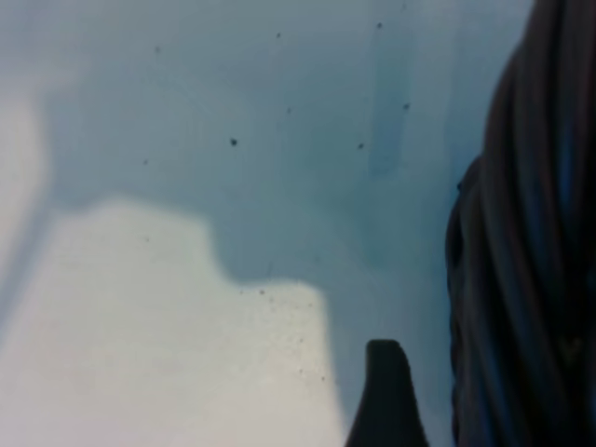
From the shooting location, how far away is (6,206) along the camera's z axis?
0.170 m

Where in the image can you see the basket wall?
(521, 280)

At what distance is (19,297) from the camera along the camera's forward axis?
17.2 cm

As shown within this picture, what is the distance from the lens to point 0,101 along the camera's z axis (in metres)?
0.166

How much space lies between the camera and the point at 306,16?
161 millimetres

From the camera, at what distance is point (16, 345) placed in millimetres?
174
